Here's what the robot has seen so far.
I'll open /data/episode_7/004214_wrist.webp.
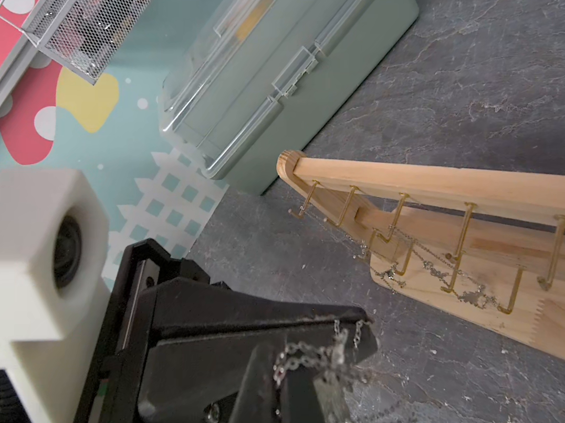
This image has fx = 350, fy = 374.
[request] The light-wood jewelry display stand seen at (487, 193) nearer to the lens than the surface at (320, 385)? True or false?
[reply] False.
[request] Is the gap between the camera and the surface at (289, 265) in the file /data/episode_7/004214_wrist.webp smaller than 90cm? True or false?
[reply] True.
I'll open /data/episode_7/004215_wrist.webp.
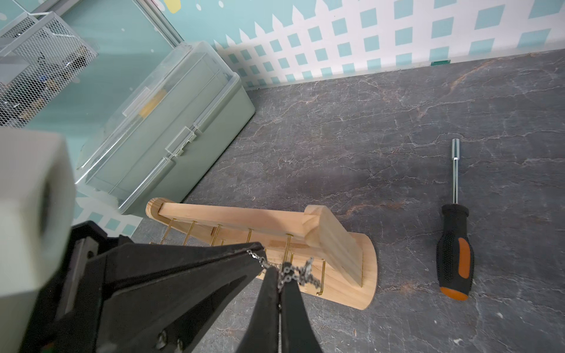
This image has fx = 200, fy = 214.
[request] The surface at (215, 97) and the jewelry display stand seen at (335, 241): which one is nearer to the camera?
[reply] jewelry display stand seen at (335, 241)
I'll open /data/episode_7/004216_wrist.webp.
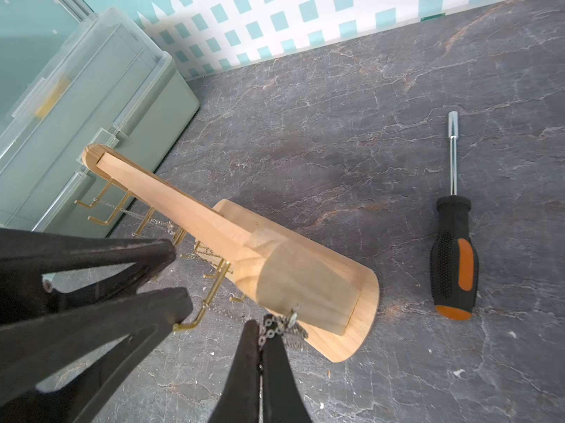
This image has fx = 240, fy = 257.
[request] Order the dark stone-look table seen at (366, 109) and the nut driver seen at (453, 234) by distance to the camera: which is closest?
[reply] nut driver
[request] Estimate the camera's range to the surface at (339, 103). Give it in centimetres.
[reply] 36.2
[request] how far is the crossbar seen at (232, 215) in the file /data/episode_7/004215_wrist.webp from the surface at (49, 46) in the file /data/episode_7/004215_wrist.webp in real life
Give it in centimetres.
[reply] 52.6
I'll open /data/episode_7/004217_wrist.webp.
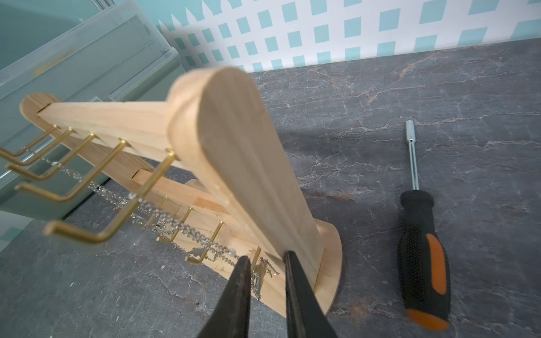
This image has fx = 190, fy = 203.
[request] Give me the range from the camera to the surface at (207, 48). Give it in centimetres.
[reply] 54.6
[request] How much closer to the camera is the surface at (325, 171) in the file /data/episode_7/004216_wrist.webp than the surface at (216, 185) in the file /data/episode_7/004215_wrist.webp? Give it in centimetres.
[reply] 19.0
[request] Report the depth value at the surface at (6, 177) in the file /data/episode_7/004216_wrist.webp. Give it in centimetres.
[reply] 33.1
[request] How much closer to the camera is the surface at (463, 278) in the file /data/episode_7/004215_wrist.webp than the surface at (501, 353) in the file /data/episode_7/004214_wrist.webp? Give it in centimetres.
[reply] 10.8
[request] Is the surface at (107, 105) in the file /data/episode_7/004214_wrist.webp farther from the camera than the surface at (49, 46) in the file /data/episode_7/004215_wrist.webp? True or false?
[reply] True.
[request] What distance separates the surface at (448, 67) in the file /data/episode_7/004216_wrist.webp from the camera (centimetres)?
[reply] 31.5
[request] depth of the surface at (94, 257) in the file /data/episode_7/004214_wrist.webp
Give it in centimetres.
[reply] 10.0
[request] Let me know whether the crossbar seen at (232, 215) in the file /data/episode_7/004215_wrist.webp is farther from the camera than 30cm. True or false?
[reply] False.
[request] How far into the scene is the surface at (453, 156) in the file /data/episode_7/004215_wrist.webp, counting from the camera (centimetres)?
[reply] 28.4
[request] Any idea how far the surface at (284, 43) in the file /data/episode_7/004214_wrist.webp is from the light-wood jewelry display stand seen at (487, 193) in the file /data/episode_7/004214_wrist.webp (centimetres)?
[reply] 40.5
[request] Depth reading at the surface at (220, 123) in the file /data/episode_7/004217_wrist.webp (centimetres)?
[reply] 6.0
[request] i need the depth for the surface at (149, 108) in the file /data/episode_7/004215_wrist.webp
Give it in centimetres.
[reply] 43.7
